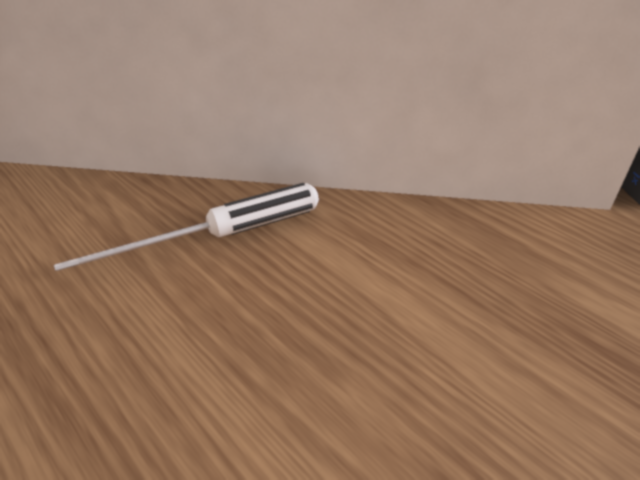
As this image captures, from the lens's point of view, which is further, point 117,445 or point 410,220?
point 410,220

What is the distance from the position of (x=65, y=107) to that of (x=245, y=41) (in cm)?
11.5

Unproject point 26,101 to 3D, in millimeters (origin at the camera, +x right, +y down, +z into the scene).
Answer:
(-164, -78, 280)

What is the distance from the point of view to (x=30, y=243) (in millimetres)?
249

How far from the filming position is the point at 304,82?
9.85 inches

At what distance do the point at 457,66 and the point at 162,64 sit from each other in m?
0.147

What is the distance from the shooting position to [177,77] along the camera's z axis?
0.258m

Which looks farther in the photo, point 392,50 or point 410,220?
point 410,220

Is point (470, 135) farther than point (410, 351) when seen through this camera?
Yes

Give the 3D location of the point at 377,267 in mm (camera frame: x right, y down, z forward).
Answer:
(27, 13, 236)

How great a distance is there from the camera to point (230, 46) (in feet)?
0.800

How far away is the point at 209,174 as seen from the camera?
29.4 centimetres

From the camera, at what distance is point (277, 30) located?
23.6 centimetres

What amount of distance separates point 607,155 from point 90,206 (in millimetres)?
273

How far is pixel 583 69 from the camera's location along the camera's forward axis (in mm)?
228

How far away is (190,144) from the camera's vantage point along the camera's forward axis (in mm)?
283

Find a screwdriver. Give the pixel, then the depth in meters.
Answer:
(231,218), 0.245 meters

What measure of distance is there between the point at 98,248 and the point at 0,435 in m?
0.098
